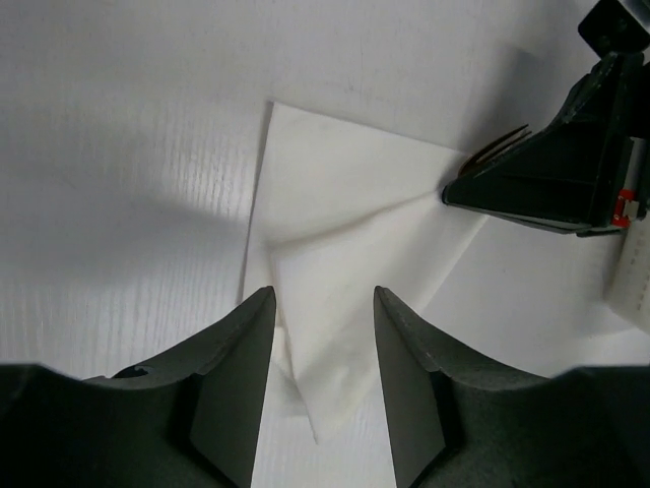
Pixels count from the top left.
Operator: Tell me the sideways offset of the thin white paper napkin at 350,218 relative to the end effector.
Robot: right: 2.0 centimetres
Operator: Along the approach direction, how far is the thin white paper napkin at 350,218 past the fingertips?
Robot: ~6.8 centimetres
